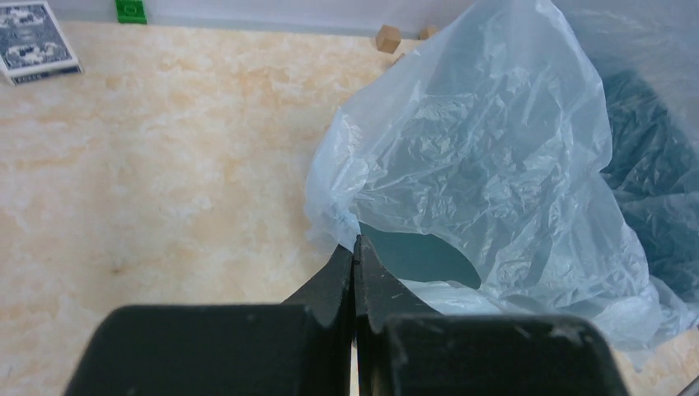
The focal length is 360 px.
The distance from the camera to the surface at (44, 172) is 0.35 m.
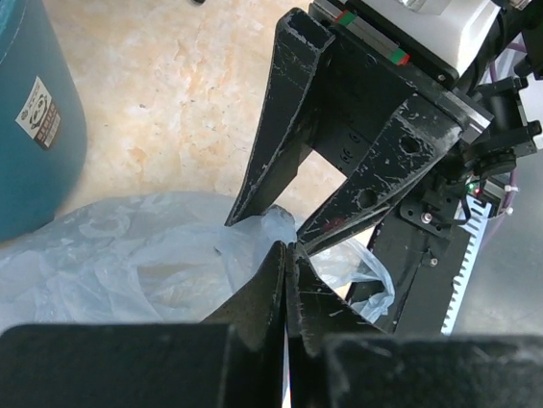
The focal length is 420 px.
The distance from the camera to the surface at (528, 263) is 0.52 m.
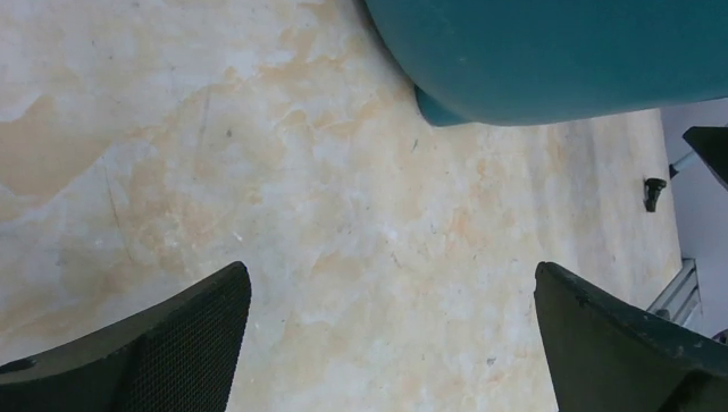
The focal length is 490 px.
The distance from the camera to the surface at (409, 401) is 0.27 m.
